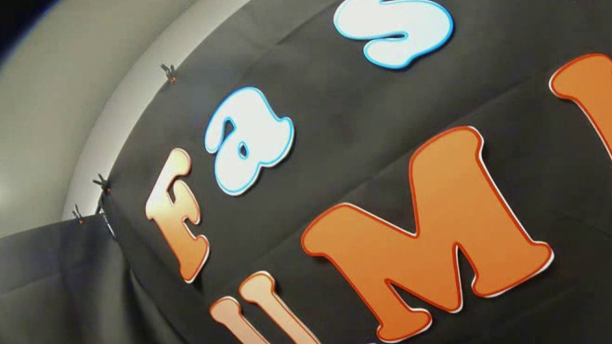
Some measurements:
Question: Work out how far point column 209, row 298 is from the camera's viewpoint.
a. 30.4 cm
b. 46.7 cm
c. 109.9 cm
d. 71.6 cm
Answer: d

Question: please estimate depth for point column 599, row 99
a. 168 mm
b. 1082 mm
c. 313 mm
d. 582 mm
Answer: c

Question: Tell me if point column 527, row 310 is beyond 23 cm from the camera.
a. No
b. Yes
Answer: b

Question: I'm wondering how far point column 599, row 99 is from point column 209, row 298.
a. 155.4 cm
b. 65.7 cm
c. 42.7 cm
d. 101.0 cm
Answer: d

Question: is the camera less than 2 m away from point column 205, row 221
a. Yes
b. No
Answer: a

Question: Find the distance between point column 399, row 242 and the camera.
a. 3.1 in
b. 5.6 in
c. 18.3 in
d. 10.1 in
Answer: c

